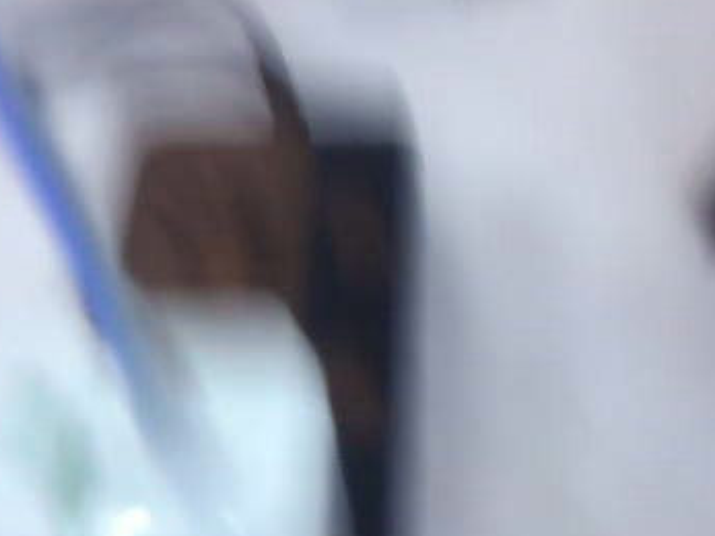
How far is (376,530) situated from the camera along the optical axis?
0.181m

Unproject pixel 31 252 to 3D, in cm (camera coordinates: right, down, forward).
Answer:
(-8.5, -0.4, 24.9)

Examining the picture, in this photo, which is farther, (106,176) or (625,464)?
(106,176)

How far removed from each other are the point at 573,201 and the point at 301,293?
92 mm

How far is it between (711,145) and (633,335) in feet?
0.234

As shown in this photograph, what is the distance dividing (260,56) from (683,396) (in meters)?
0.159

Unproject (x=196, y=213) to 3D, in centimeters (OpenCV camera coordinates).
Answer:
(-3.7, -1.2, 21.9)

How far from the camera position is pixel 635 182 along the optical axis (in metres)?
0.263

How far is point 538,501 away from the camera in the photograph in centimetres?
20.9

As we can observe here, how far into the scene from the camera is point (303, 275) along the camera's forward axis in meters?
0.210

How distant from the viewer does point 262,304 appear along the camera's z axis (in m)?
0.205

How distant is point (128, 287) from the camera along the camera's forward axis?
0.683 ft

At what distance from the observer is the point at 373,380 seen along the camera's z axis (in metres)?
0.196

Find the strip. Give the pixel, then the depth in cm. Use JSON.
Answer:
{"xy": [369, 438], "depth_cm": 19.0}

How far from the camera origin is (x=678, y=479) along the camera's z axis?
21.3 centimetres

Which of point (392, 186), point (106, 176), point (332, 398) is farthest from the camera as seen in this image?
point (106, 176)

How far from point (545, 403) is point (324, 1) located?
153mm
